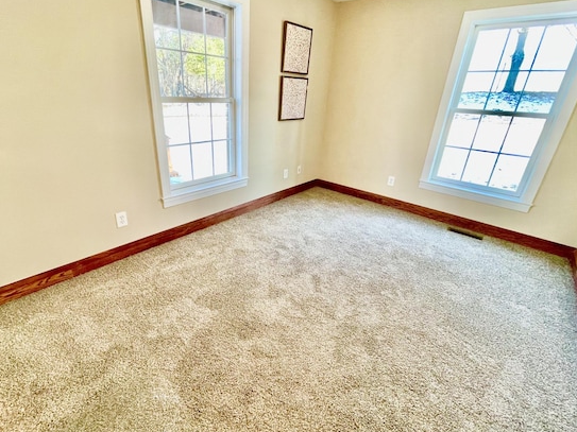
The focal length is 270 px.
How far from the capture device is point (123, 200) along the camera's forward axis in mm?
1976

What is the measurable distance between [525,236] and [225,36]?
3361 mm

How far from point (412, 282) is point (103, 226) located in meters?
2.33

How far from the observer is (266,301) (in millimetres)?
1785

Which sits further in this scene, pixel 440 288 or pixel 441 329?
pixel 440 288

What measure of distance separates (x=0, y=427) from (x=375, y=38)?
408cm

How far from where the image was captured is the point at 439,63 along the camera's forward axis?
2792 millimetres

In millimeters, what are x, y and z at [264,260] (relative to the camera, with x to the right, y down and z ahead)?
(-210, 362, 2222)

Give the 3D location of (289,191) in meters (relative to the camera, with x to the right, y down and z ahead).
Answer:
(0.00, -0.33, 3.59)

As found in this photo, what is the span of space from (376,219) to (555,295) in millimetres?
1486

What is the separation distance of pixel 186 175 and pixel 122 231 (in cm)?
72

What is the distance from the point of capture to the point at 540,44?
2.38 metres

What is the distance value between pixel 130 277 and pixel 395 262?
208cm

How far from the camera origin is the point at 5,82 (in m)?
1.32

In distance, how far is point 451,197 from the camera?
3.07 m

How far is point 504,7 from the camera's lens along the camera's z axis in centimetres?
239

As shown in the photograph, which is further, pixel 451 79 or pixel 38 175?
pixel 451 79

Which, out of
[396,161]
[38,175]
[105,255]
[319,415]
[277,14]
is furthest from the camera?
[396,161]

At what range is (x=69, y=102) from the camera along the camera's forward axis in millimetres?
1547

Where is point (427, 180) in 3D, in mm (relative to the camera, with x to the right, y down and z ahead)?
(1567, -406, 3163)

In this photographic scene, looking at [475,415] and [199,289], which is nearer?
[475,415]

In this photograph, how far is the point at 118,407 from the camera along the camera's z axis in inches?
44.2

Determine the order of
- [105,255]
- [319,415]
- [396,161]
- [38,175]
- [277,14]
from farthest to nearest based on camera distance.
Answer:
[396,161]
[277,14]
[105,255]
[38,175]
[319,415]
